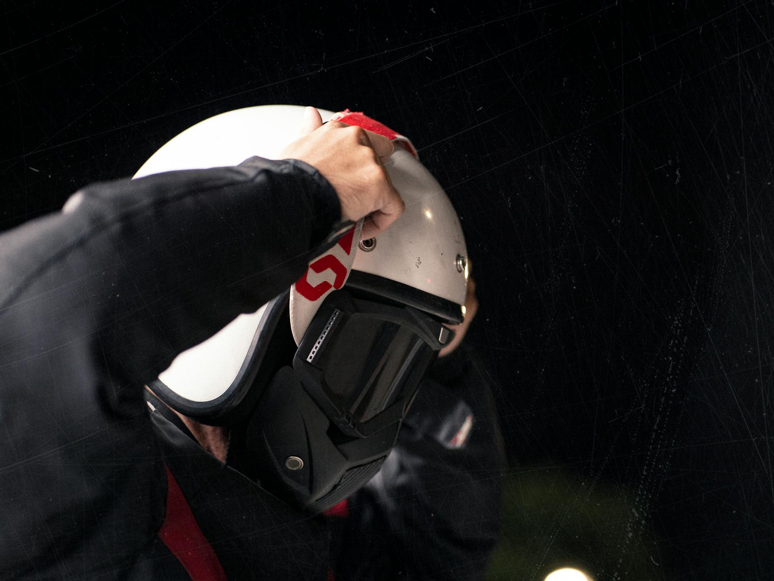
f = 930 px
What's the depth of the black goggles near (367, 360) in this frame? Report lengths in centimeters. 71.5 cm
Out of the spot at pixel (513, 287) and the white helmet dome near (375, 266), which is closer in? the white helmet dome near (375, 266)
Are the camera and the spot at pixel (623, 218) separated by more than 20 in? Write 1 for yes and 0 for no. 1
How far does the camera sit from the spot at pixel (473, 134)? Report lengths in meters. 0.824 m
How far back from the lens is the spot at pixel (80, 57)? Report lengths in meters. 0.717 m
